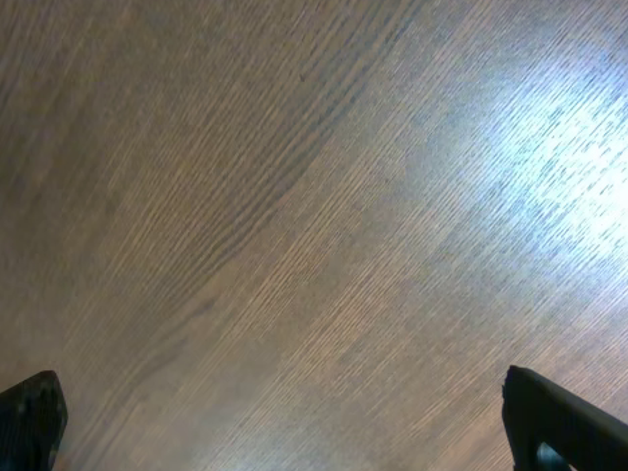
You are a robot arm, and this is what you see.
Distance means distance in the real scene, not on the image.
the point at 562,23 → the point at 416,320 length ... 20 cm.
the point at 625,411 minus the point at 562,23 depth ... 9 cm.
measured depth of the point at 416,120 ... 27 cm.
